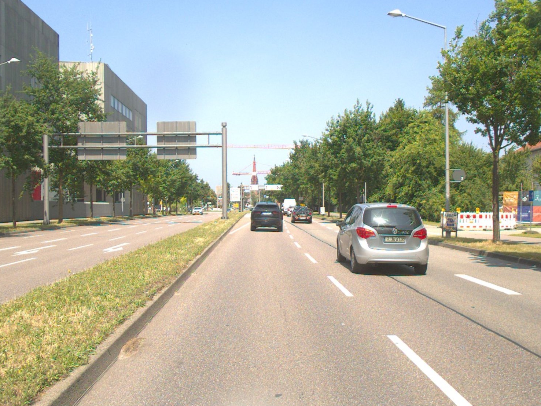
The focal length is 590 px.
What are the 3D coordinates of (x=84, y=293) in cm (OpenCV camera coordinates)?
(-258, 119, 817)

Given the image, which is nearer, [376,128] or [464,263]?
[464,263]

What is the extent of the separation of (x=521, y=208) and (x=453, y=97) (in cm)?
2694

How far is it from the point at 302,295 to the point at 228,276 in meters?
2.75

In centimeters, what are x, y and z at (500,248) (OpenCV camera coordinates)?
(740, 141, 1907)

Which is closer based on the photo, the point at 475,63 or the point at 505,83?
the point at 475,63

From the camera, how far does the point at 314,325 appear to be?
7.51 meters

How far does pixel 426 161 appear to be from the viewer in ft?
206

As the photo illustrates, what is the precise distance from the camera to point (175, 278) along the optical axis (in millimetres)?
10642

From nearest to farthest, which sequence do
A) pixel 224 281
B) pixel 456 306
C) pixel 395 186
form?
1. pixel 456 306
2. pixel 224 281
3. pixel 395 186

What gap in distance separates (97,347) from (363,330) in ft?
11.1

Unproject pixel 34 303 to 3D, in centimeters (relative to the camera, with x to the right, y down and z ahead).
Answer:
(-293, 119, 733)

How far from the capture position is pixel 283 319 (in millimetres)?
7978

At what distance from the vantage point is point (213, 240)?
21.6 m

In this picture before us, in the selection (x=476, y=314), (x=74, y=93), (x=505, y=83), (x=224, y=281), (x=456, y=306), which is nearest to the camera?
(x=476, y=314)

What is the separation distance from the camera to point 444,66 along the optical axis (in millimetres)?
22912

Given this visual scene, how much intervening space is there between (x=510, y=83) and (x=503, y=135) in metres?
2.28

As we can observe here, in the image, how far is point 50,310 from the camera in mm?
7119

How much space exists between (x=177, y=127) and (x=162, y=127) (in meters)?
1.28

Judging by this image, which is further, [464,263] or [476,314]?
[464,263]

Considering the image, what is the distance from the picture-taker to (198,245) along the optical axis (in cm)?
1797

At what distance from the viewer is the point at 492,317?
8258mm

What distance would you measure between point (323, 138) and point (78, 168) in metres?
26.4
